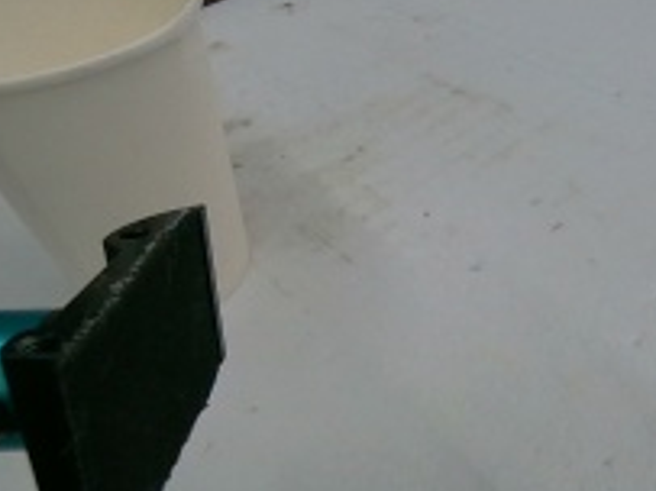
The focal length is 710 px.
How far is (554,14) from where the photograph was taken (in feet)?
1.103

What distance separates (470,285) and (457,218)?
3.3 centimetres

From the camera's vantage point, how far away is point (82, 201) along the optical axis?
181 millimetres

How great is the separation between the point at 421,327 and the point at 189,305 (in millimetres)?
116

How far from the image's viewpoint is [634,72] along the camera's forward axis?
0.287m

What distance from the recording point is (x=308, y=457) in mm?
178

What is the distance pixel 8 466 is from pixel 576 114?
226 millimetres

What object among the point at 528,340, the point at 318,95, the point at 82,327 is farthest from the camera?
the point at 318,95

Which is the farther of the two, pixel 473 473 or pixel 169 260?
pixel 473 473

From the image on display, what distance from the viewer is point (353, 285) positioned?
220 millimetres

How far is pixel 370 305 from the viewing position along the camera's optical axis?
0.213m

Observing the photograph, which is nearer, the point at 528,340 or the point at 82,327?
the point at 82,327

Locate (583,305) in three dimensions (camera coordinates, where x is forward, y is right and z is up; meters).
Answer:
(0.198, 0.075, -0.018)

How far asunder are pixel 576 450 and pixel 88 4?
0.593 feet

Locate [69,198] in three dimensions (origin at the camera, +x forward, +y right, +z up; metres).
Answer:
(0.180, -0.061, 0.011)

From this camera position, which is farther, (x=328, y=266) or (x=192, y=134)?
(x=328, y=266)

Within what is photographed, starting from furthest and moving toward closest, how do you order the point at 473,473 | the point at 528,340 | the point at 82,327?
the point at 528,340
the point at 473,473
the point at 82,327

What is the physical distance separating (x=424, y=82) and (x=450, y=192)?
7.8 centimetres

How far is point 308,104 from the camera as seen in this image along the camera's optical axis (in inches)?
12.04

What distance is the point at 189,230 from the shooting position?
10.0 cm

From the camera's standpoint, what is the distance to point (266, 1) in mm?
392

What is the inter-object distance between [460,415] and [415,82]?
172mm

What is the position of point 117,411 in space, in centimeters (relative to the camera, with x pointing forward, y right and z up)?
(7.9, -2.2, -1.8)
